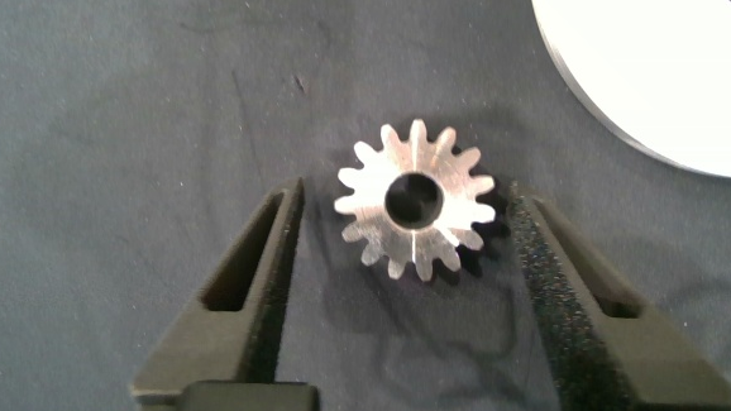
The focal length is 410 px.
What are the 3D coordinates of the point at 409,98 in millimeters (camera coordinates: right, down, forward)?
(14, -34, 130)

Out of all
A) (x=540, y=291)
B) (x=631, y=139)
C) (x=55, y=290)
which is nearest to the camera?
(x=540, y=291)

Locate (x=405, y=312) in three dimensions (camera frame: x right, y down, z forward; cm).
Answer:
(1.3, 3.6, 13.7)

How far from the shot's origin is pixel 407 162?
0.385 feet

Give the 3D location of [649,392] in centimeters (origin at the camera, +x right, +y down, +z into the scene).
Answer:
(4.5, 3.0, 6.4)

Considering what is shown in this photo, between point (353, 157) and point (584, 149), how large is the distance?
0.073 meters

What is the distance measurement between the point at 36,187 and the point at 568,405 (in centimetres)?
17.5

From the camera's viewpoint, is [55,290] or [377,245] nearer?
[377,245]

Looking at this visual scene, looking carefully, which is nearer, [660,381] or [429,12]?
[660,381]

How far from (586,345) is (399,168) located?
0.064 metres

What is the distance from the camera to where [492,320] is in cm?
13.5

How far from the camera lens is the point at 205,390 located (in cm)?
6.3

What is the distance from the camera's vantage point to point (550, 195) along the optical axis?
0.130 meters

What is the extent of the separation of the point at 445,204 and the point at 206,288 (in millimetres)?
67

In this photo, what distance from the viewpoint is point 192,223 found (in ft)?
0.459

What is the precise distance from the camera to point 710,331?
0.130 meters

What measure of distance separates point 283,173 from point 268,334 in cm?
6.5

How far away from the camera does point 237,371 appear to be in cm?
6.7

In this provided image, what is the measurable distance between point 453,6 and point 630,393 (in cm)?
11.2

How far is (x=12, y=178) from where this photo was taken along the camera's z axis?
144 millimetres

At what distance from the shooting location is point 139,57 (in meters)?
0.136

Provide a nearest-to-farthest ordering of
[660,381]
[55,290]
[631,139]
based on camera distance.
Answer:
[660,381], [631,139], [55,290]

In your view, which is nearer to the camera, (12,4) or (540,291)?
(540,291)
